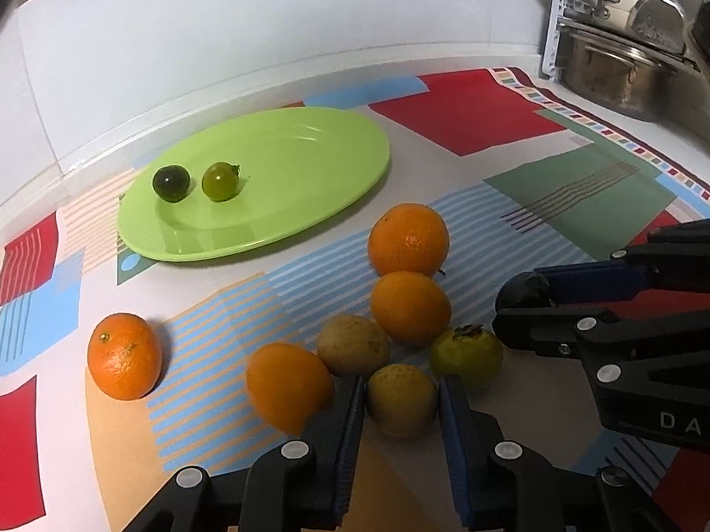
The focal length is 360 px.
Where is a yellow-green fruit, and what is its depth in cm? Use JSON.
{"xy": [400, 390], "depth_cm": 11.4}
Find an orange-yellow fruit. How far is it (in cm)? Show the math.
Position in the image: (409, 239)
Edge pixels: (368, 238), (449, 240)
Size in the image = sqrt((449 - 368)^2 + (240 - 238)^2) = 81 px
Real size ≈ 3.7 cm
Distance = focal length * real size / size in the image = 360 * 3.7 / 81 = 16.4 cm
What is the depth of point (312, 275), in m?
0.18
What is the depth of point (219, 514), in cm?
6.1
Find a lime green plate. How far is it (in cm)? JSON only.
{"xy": [307, 163], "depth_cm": 24.9}
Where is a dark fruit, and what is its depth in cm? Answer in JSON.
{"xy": [172, 179], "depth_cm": 20.9}
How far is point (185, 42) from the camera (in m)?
0.22
